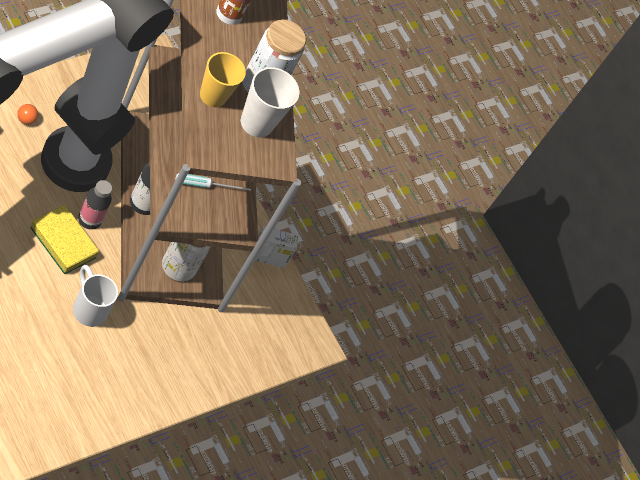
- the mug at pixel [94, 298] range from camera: 3.4m
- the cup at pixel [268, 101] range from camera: 3.1m
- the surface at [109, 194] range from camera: 3.4m
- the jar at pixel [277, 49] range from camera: 3.0m
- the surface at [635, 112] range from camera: 4.3m
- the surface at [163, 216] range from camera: 3.1m
